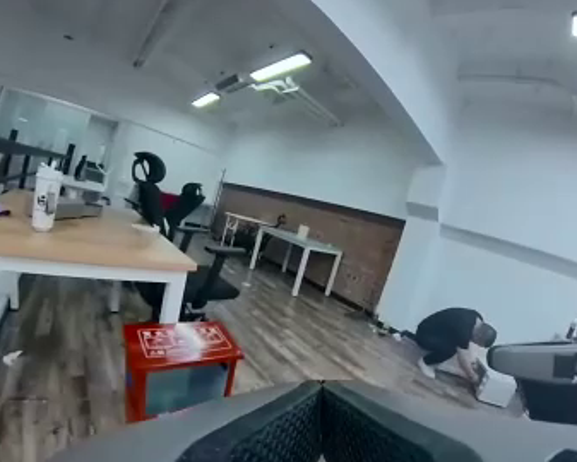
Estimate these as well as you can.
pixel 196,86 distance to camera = 19 feet
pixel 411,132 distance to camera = 7 feet
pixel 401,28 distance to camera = 6 feet
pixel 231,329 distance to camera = 7 feet
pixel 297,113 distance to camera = 17 feet
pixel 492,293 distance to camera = 8 feet
